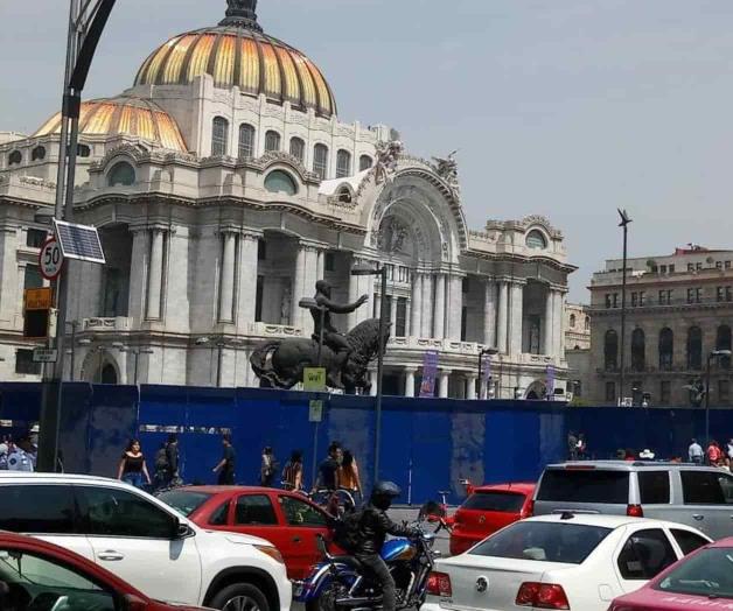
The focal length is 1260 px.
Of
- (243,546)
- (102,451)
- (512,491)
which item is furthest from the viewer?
(102,451)

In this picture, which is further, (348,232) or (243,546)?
(348,232)

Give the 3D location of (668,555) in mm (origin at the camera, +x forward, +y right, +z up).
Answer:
(11070, 2641, -2192)

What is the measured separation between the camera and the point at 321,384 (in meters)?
28.3

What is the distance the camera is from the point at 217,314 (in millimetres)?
68188

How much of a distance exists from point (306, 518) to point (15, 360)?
62.2 meters

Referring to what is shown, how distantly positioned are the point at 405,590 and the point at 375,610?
112 cm

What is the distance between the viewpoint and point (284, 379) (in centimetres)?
3894

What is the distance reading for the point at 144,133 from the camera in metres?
79.8

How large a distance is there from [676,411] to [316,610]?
28457 mm

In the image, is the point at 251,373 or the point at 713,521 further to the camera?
the point at 251,373

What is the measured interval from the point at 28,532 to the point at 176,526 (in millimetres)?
1322

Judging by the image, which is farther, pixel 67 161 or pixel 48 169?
pixel 48 169

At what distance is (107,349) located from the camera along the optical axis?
225ft

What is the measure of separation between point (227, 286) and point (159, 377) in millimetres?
6050

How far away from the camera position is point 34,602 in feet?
21.9

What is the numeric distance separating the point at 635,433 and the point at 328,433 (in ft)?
42.6

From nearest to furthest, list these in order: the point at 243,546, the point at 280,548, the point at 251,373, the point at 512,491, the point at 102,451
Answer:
the point at 243,546
the point at 280,548
the point at 512,491
the point at 102,451
the point at 251,373

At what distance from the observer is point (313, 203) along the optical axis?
238 feet

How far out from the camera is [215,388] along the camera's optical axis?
2908 cm

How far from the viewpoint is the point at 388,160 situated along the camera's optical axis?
76.1 meters

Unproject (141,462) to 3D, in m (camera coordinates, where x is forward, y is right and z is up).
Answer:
(24.09, -4.28, -2.99)

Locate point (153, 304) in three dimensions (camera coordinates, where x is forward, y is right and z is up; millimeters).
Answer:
(68500, -11537, 32)
